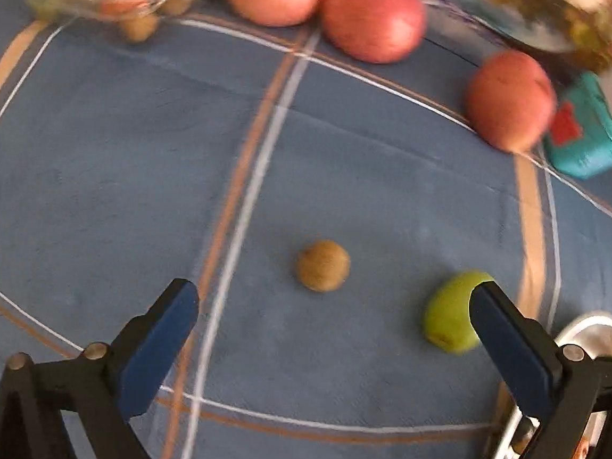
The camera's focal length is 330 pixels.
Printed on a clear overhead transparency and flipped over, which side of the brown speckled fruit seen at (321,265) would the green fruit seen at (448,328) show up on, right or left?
left

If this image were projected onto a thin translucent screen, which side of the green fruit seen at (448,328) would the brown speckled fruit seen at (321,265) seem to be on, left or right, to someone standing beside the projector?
left

